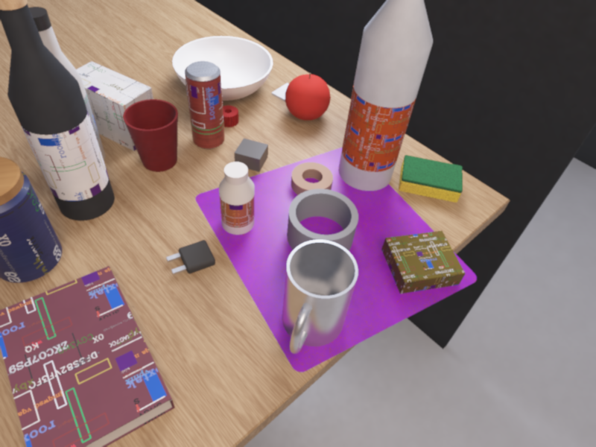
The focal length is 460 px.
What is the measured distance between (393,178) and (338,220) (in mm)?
143

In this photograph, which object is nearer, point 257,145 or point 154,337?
point 154,337

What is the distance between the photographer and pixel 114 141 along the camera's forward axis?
0.765 metres

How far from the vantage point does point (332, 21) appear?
1161 millimetres

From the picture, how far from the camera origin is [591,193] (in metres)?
2.031

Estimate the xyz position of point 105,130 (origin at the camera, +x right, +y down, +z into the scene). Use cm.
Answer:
(-31.4, -15.3, 75.7)

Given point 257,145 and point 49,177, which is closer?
point 49,177

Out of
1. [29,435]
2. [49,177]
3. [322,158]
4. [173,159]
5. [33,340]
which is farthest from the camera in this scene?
[322,158]

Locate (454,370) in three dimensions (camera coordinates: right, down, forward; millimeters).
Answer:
(484, 456, 1437)

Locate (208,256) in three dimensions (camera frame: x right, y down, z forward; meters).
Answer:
(-0.117, 0.043, 0.607)

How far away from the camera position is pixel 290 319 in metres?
0.530

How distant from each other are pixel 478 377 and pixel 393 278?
99.7 cm

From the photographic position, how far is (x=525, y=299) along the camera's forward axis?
5.354 ft

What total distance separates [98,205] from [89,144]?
97 millimetres

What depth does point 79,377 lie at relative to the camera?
0.479 meters

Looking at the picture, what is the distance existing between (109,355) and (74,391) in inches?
1.81

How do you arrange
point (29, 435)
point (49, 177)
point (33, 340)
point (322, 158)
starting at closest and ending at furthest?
point (29, 435)
point (33, 340)
point (49, 177)
point (322, 158)

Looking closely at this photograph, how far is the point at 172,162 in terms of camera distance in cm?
72.5

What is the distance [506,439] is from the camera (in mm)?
1310

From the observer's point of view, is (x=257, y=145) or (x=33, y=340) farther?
(x=257, y=145)

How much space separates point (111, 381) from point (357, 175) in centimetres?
43.8

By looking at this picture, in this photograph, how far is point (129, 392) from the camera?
0.472 m

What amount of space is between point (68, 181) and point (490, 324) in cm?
140.0
